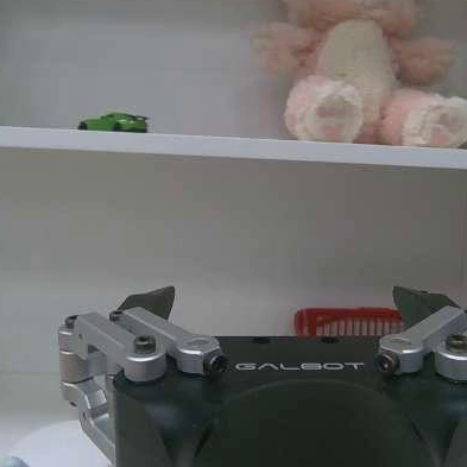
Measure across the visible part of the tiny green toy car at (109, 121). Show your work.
Actual size ≈ 7.3 cm
Edges: (82, 120), (146, 123)
Size in the image = √((146 - 82)² + (123 - 120)²) = 64 px
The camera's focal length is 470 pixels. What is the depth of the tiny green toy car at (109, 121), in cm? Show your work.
Depth = focal length · actual size / size in the image = 470 · 7.3 / 64 = 53.6 cm
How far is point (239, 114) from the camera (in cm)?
66.2
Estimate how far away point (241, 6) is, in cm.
65.2
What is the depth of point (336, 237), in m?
0.681
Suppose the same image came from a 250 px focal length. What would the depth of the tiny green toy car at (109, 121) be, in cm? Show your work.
Depth = focal length · actual size / size in the image = 250 · 7.3 / 64 = 28.5 cm
